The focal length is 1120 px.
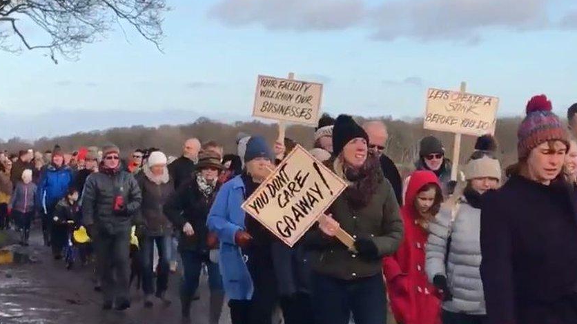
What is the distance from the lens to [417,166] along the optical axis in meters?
9.88

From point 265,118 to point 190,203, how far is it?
3.80 m

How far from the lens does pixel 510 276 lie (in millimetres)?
4785

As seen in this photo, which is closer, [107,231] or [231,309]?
[231,309]

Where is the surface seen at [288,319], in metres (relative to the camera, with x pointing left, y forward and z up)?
(0.00, 8.18, -1.15)

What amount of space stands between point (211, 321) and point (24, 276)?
6792 mm

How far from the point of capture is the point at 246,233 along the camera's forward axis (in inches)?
310

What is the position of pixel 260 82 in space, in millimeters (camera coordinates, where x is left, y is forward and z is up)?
(364, 14544, 1038)

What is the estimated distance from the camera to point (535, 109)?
5.32 metres

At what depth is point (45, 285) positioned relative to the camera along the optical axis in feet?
50.5

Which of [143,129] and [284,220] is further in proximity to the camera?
[143,129]

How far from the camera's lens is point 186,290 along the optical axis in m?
11.2

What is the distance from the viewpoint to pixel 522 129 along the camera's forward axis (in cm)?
513

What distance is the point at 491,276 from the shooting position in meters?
4.78

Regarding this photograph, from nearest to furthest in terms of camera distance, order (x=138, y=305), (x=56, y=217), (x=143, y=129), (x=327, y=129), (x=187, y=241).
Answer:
(x=327, y=129) < (x=187, y=241) < (x=138, y=305) < (x=56, y=217) < (x=143, y=129)

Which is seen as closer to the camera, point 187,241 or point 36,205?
point 187,241

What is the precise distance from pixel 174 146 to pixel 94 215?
3077 centimetres

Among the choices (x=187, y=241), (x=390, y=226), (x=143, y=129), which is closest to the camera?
(x=390, y=226)

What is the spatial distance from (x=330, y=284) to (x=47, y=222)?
1447 centimetres

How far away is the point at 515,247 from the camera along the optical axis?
4.88 meters

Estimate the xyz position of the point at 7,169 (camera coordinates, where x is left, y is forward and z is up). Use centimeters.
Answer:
(734, 2923, -19)

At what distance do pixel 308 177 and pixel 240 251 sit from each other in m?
1.32

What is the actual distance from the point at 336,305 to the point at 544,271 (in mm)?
2240
